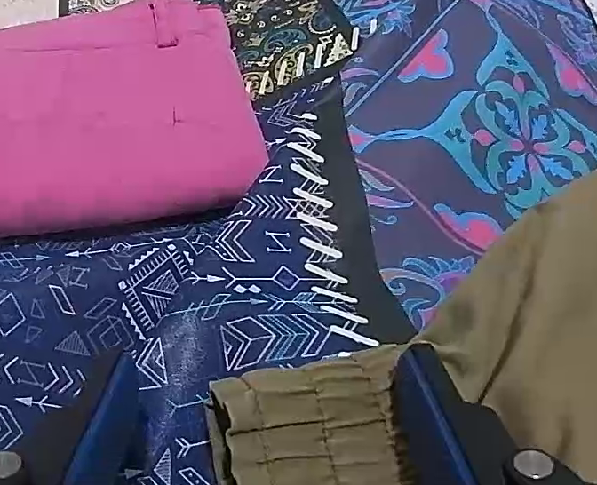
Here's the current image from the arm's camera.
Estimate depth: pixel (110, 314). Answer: I'd estimate 0.165 m.
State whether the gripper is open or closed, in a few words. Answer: The gripper is open.
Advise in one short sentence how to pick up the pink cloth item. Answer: Grip the folded layers together and lift it slowly so it doesn't come unfolded.
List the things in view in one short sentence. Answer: A folded pink garment, an olive-brown garment with a gathered elastic band, patterned fabric with white stitching, and two gripper jaws are in view.
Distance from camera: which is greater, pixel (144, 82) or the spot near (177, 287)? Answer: Looks like pixel (144, 82).
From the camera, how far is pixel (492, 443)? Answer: Estimated at 0.083 m.
